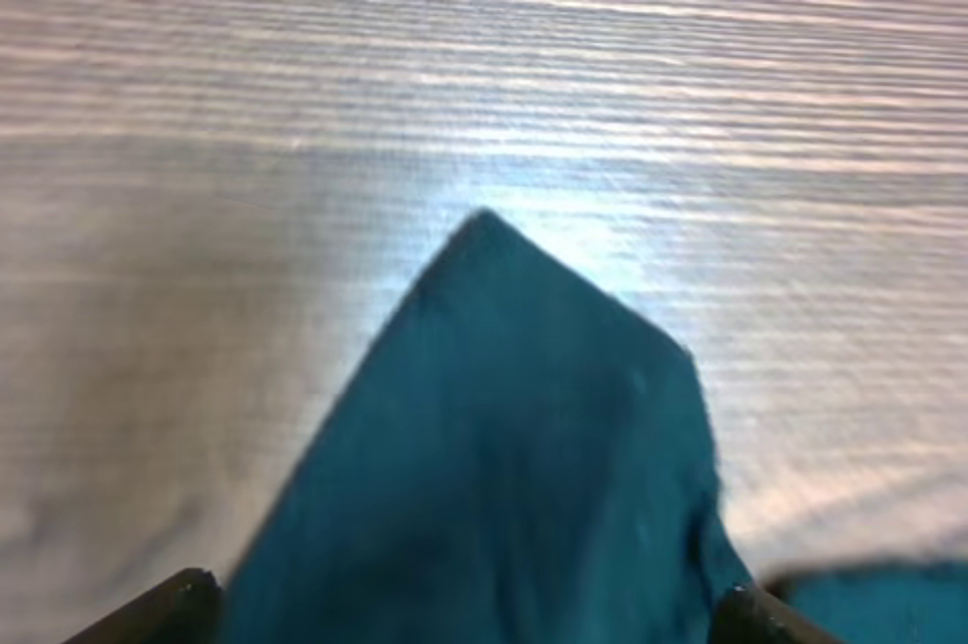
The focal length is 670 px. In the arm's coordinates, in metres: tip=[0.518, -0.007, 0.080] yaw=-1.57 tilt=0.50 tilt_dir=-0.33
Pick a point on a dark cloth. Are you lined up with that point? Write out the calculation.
Dark cloth: pixel (491, 567)
Spot straight below the gripper: (411, 498)
Offset right in the image ≈ 0.022 m
Offset up in the image ≈ -0.019 m
Image right, in the arm's axes = (cos(yaw), sin(yaw)) = (cos(-1.57), sin(-1.57)) = (0.001, -1.000)
Image up, in the arm's axes = (-sin(yaw), cos(yaw)) = (1.000, 0.001)
Move = offset right × image right + offset up × image up = 0.022 × (0.001, -1.000) + (-0.019) × (1.000, 0.001) = (-0.019, -0.022) m
New position = tip + move = (0.518, -0.007) + (-0.019, -0.022) = (0.499, -0.029) m
Distance to move = √((-0.019)² + (-0.022)²) = 0.029 m
Lined up (within 0.02 m)? 0.029 ≥ 0.02, so no
